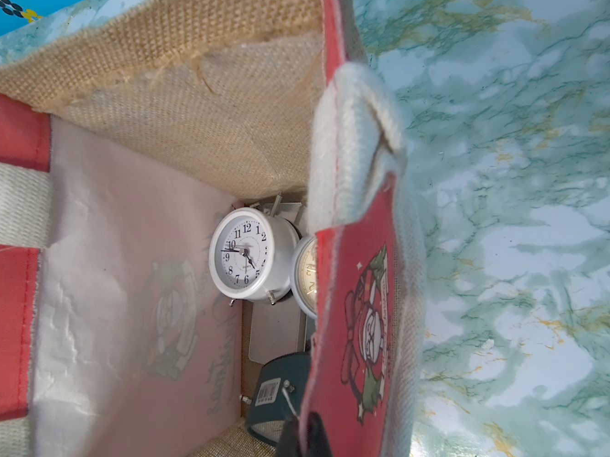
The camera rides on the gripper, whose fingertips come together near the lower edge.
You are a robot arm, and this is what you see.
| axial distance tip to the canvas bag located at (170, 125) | 0.134 meters. |
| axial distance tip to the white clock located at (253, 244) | 0.205 meters. |
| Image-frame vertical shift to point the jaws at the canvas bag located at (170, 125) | Up. |
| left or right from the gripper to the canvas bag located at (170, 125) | Left. |
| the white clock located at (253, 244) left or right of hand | Left. |
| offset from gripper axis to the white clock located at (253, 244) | Left by 0.035 meters, then down by 0.031 meters. |
